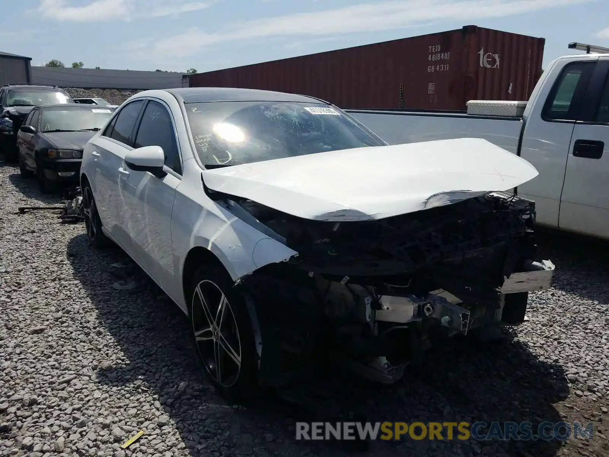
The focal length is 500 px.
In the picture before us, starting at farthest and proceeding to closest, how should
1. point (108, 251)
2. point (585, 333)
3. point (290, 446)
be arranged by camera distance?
point (108, 251)
point (585, 333)
point (290, 446)

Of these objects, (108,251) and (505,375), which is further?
(108,251)

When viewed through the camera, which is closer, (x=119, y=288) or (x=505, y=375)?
(x=505, y=375)

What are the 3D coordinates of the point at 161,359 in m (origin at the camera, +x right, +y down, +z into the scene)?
(-0.96, 0.88, 3.36)

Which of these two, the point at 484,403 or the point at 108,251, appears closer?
the point at 484,403

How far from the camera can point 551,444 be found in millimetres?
2559

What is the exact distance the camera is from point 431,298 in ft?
7.94

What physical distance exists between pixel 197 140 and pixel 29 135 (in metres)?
7.79

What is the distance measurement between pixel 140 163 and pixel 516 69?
31.4 ft

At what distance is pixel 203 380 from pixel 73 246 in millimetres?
3493

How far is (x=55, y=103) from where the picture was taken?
44.3 feet

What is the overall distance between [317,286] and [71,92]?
38.4 metres

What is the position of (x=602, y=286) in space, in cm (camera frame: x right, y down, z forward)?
(274, 53, 457)

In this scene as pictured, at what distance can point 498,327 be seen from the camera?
349 cm

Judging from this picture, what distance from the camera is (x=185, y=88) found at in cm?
421

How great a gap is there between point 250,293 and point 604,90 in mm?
4167

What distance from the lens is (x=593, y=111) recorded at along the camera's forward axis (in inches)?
188

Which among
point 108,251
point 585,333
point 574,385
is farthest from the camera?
point 108,251

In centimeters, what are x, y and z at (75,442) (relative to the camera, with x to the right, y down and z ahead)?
(-119, 111, 257)

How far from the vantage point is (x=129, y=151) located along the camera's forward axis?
439 cm

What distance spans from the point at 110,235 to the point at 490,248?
3.72m

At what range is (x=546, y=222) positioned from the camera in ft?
16.7

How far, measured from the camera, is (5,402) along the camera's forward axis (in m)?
2.90
